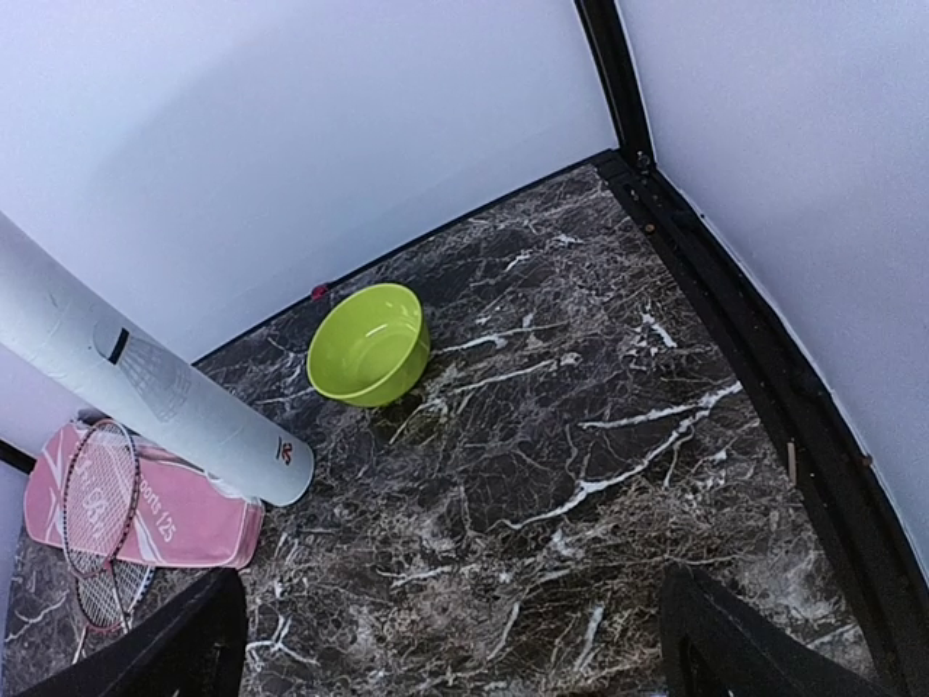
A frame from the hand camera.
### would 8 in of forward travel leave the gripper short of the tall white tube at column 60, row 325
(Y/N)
N.

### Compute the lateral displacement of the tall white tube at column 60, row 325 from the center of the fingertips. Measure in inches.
9.1 in left, approximately.

